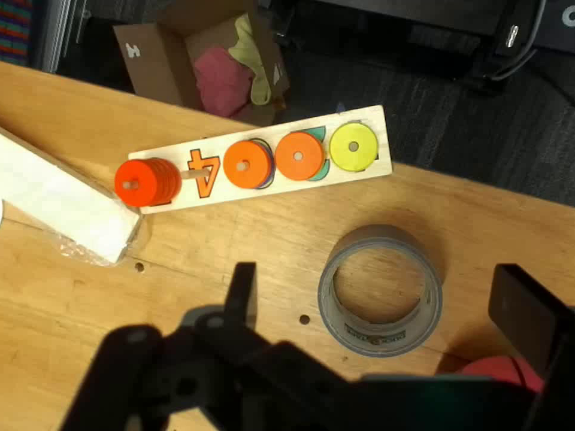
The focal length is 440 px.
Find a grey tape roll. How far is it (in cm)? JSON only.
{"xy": [380, 340], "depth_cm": 34.2}
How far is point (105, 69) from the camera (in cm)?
129.8
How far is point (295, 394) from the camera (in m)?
0.08
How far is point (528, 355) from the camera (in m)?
0.14
